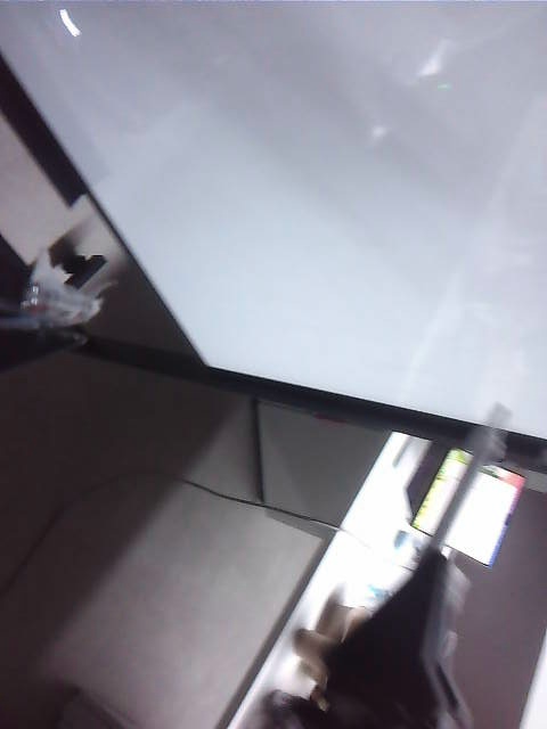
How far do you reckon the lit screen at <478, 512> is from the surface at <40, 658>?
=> approximately 1.31 m
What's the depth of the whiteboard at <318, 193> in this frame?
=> approximately 0.44 m
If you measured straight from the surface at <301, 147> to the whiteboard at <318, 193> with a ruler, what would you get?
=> approximately 0.04 m
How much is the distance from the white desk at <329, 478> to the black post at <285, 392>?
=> approximately 1.24 m
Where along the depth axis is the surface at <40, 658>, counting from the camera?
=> approximately 1.46 m
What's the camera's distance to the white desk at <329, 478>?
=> approximately 1.90 m
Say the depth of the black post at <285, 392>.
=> approximately 0.73 m
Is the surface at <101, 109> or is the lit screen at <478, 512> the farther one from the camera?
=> the lit screen at <478, 512>
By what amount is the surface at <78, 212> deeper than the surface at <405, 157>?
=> approximately 0.98 m
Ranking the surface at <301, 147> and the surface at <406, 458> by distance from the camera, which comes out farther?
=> the surface at <406, 458>
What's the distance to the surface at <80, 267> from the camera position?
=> approximately 1.31 m
